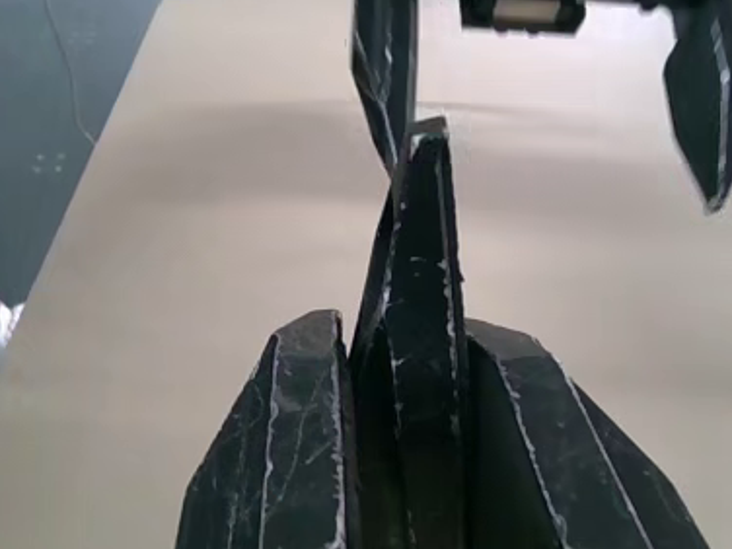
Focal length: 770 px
What distance is point x=316, y=337 from the camera at? Round it. Don't use digits.

Eight centimetres

How far would I have to move to get from point x=259, y=427 to point x=442, y=349 in a straight line? Round it. Don't use digits.

Two centimetres

If you measured straight from point x=316, y=337 to point x=333, y=402 with a ruler, what would you get? Round it. Don't use digits.

One centimetre

Give the depth of point x=259, y=427 relative to the camera. Round it. Don't use digits.

Seven centimetres

Guess how far point x=386, y=392 is from the lens. Round it. Don't use digits.

Eight centimetres

So how far is point x=522, y=392 from point x=230, y=487? Round it. Don't use digits.

Three centimetres

Where along the depth axis is point x=333, y=402, counting from the camera? Round it. Don't use digits.

Seven centimetres

How much distance separates the camera from point x=522, y=392? Round it. Don't use digits.

Seven centimetres

